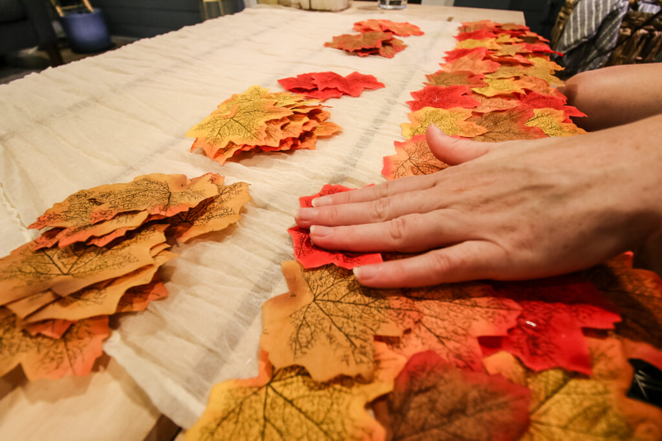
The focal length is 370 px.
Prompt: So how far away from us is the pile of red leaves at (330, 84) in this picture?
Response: 32.2 cm

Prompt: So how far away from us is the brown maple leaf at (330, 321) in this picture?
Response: 15.3 cm

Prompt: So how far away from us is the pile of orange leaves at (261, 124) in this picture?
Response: 25.3 cm

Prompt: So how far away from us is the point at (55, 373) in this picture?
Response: 14.5 cm

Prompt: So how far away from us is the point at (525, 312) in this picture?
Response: 15.3 cm

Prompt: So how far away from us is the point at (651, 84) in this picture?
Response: 27.1 cm

